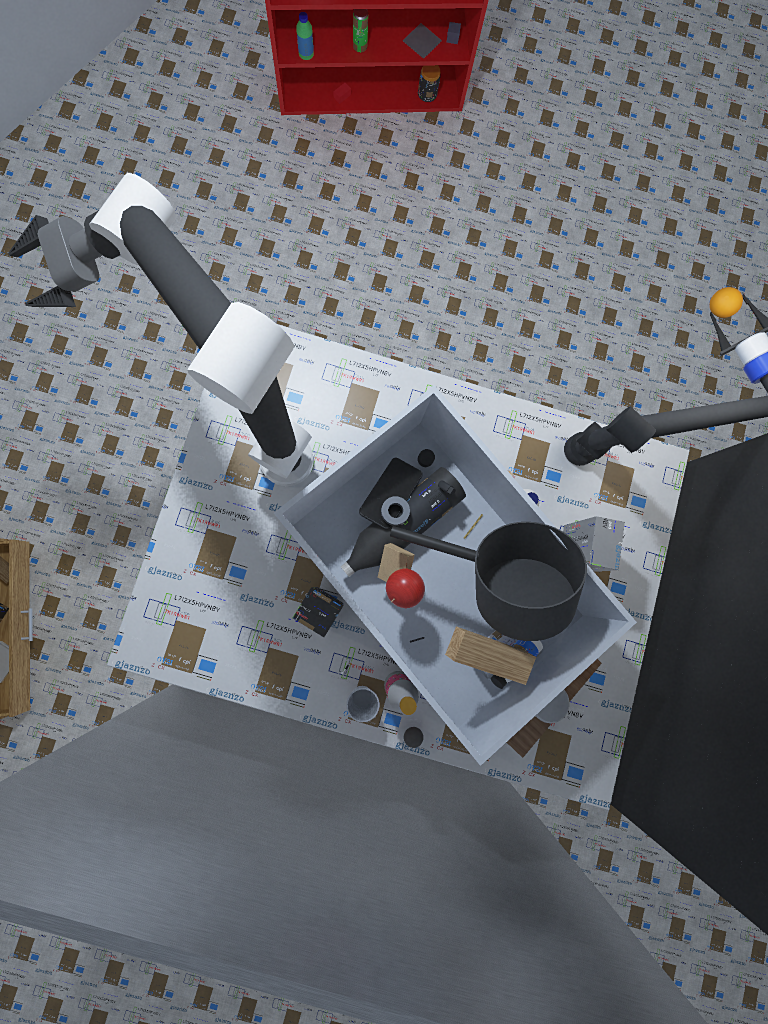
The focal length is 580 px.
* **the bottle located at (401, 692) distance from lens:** 1.11 m
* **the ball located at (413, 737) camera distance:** 1.23 m
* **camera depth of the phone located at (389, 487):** 1.26 m
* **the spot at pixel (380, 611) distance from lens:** 1.30 m
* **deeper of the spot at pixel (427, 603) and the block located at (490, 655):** the spot at pixel (427, 603)
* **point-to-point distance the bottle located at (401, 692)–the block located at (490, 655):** 0.18 m
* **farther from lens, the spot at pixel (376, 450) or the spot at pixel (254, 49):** the spot at pixel (254, 49)
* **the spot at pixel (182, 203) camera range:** 2.28 m
